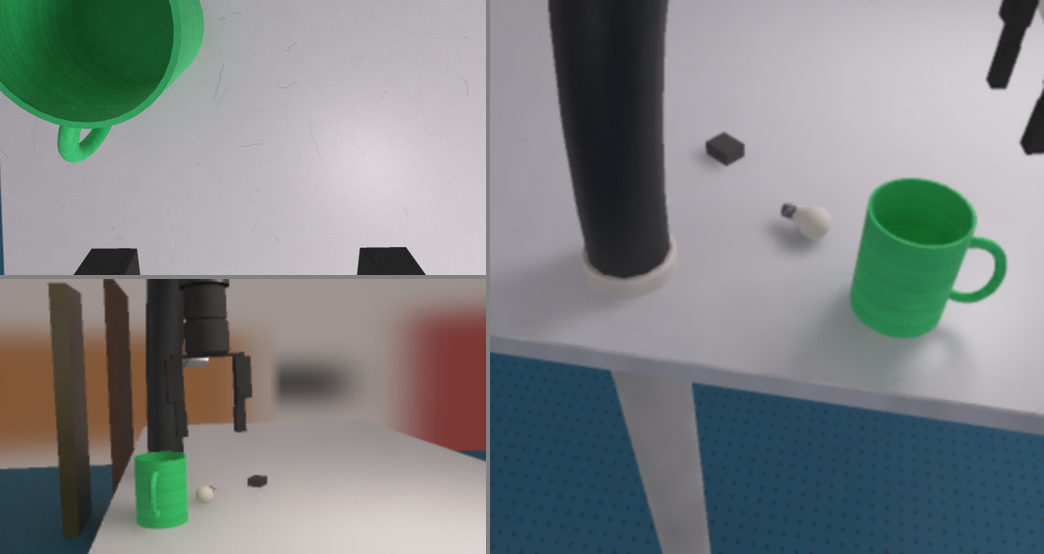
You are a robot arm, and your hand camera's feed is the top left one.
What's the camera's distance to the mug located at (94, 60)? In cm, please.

~24.1 cm

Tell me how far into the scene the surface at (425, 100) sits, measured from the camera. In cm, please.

~26.8 cm

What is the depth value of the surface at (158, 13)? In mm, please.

~240 mm

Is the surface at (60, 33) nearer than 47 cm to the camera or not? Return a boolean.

True

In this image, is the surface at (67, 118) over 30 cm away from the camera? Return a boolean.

False

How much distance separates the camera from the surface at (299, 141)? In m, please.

~0.276 m

